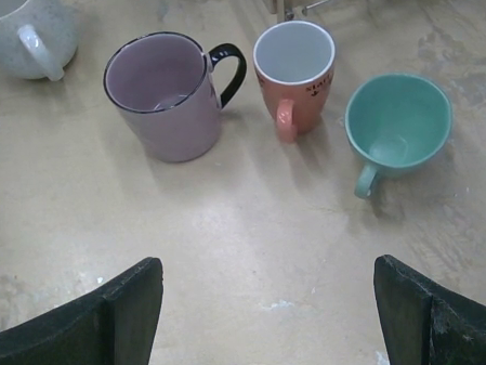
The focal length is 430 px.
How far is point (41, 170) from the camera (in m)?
0.432
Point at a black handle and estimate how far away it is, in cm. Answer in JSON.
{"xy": [218, 53], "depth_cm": 36.9}
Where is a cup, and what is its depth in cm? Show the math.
Position in the image: (296, 51)
Opposite edges: (286, 21), (312, 128)
Size in pixels = √((312 − 286)² + (128 − 21)²) = 110 px
True size ≈ 9.7 cm
Distance from the camera = focal length × true size ÷ size in pixels = 430 × 9.7 ÷ 110 = 37.9 cm
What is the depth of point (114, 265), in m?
0.384
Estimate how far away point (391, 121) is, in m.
0.395
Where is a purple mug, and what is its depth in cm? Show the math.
Position in the image: (158, 78)
Opposite edges: (107, 63), (218, 111)
Size in pixels = √((218 − 107)² + (111 − 63)²) = 121 px
True size ≈ 10.3 cm
Distance from the camera = focal length × true size ÷ size in pixels = 430 × 10.3 ÷ 121 = 36.6 cm
